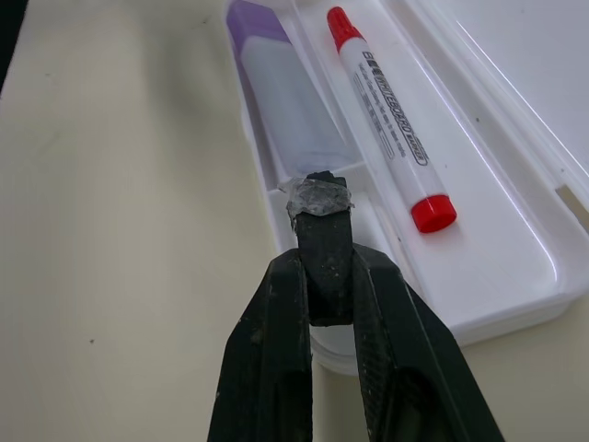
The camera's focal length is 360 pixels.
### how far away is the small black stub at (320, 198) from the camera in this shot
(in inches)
About 3.7 inches from the camera.

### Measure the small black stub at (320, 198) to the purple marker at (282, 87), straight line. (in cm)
Somewhere around 7.6 centimetres.

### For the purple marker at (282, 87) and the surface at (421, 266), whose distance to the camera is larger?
The purple marker at (282, 87), by depth.

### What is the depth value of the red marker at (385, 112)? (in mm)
143 millimetres from the camera.

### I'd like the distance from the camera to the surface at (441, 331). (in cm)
6.5 centimetres or so.

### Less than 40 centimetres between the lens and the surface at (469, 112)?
Yes

